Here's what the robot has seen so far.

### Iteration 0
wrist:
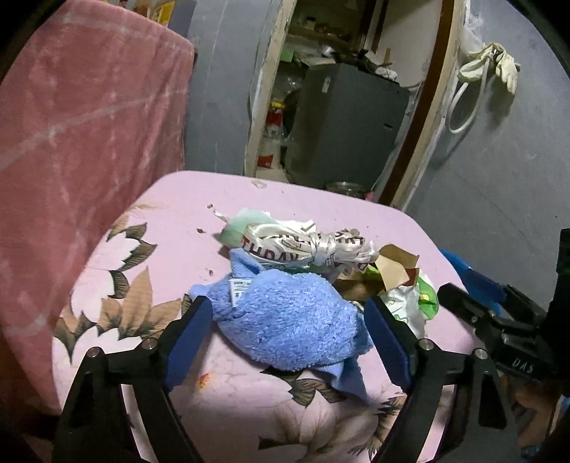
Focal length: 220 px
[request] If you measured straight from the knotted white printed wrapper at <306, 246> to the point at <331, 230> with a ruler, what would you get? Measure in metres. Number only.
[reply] 0.130

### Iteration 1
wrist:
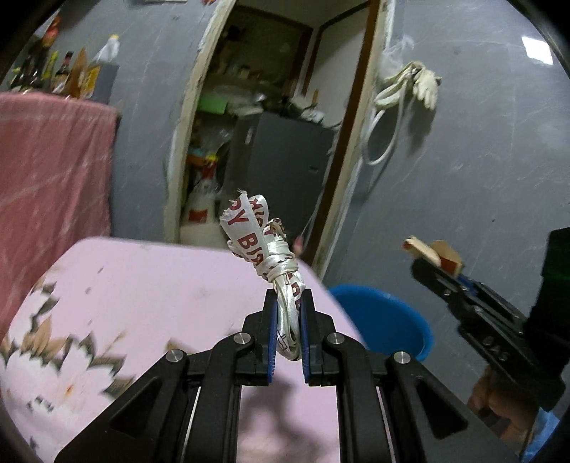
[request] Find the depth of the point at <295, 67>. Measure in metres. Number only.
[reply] 1.566
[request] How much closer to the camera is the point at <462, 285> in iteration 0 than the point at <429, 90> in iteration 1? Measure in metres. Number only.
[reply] 0.296

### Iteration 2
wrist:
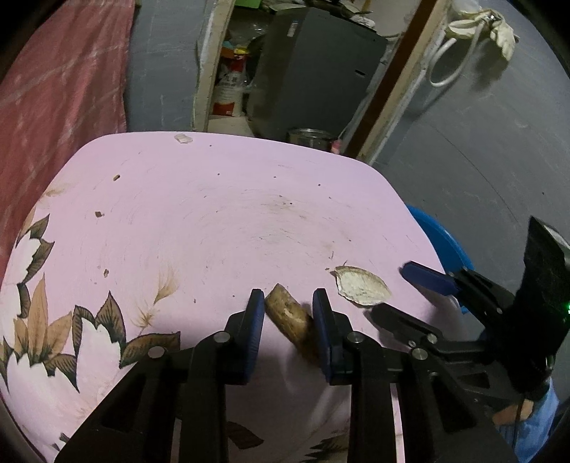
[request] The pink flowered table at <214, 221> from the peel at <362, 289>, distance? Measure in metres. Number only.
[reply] 0.123
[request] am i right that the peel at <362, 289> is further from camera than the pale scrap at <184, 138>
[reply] no
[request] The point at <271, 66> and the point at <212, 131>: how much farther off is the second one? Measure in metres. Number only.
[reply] 0.264
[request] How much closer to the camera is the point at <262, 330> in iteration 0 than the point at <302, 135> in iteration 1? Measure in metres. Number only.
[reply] 1.023
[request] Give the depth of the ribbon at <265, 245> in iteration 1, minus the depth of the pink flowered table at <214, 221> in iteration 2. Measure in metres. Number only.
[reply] -0.048
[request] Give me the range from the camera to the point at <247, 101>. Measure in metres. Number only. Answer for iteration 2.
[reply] 1.283
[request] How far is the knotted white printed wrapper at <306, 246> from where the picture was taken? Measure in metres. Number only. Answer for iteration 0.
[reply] 0.138
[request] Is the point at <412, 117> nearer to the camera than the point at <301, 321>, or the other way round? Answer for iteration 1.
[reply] point at <301, 321>
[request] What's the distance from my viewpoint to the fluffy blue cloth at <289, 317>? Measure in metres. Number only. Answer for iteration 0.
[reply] 0.101
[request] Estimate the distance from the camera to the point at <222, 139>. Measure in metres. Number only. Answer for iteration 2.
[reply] 0.233
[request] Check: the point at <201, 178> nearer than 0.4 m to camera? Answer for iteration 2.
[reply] yes
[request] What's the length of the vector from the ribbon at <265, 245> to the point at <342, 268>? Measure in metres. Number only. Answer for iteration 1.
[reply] 1.058
